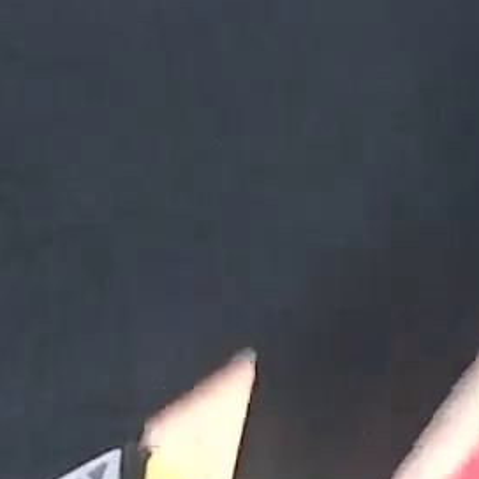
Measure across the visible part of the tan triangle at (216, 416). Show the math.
Actual size ~ 2.0 cm
Endpoints: (169, 406), (243, 422)
Size in pixels = sqrt((243 - 169)**2 + (422 - 406)**2) = 76 px
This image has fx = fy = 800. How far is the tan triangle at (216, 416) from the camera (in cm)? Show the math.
Depth = focal length * actual size / size in pixels = 800 * 2.0 / 76 = 21.1 cm
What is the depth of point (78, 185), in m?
0.191
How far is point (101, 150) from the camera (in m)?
0.190
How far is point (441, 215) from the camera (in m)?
0.206
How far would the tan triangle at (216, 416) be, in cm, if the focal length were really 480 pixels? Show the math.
Depth = focal length * actual size / size in pixels = 480 * 2.0 / 76 = 12.6 cm
